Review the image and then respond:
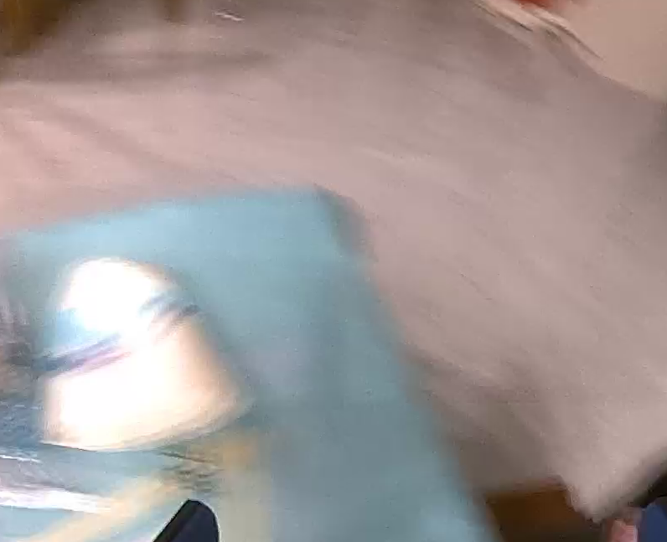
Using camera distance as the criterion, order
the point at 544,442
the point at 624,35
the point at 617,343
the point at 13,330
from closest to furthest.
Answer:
the point at 13,330, the point at 544,442, the point at 617,343, the point at 624,35

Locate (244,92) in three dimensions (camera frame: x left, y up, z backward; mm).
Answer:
(218, 419, -1148)

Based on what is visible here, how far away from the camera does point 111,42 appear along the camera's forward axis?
131.8 cm

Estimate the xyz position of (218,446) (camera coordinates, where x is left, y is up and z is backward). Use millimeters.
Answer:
(59, -83, -240)

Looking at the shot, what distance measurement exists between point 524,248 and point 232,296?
0.716 meters

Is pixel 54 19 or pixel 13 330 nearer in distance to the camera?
pixel 13 330

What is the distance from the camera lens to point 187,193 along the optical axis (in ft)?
2.823

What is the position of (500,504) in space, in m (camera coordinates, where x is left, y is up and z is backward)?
(-0.136, -0.193, -0.380)

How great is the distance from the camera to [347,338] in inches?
11.63

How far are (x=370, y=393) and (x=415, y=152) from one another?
863 millimetres

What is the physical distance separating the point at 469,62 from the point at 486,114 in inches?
14.90

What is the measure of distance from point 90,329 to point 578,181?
115.0cm

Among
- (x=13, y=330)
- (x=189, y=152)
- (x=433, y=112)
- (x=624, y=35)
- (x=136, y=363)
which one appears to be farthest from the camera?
(x=624, y=35)

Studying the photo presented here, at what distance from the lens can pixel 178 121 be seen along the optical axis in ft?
3.363

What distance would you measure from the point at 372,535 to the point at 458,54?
164.6 centimetres

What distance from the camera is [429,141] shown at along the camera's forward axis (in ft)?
3.620

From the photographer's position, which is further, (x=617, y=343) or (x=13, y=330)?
(x=617, y=343)

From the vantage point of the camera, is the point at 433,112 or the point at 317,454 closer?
the point at 317,454

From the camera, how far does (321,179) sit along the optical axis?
0.938 m

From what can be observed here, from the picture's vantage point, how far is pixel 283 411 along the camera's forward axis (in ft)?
0.846

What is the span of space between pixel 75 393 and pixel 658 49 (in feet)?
7.459

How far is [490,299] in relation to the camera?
2.582 ft

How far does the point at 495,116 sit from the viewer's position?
4.172 ft
